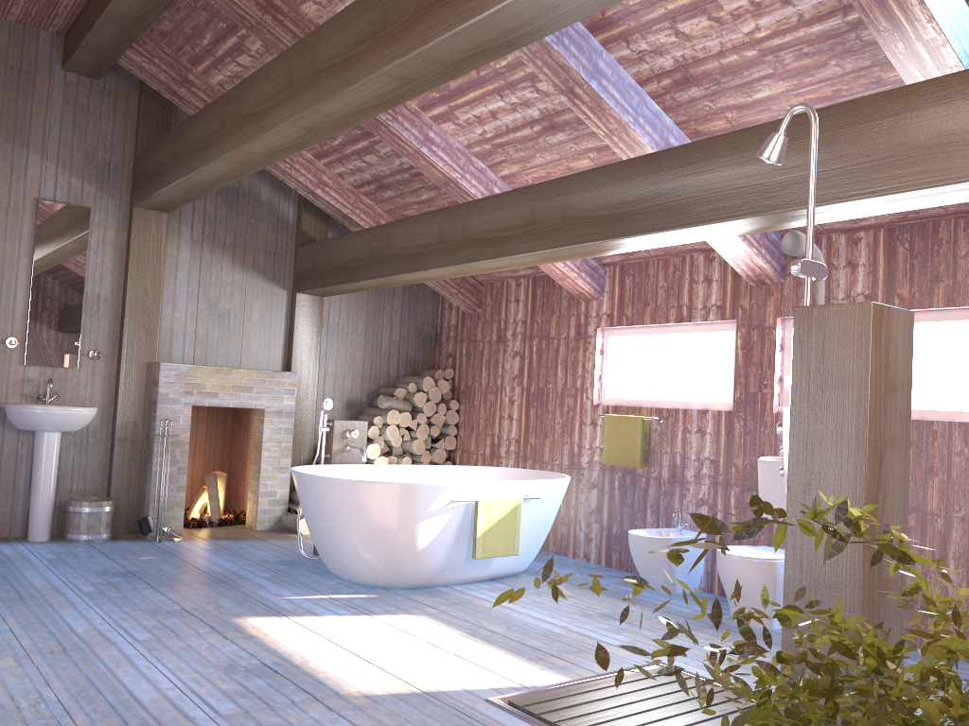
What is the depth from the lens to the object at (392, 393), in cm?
760.8
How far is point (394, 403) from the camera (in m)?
7.34
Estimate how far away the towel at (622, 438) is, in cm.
592.7
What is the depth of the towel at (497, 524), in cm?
508.1
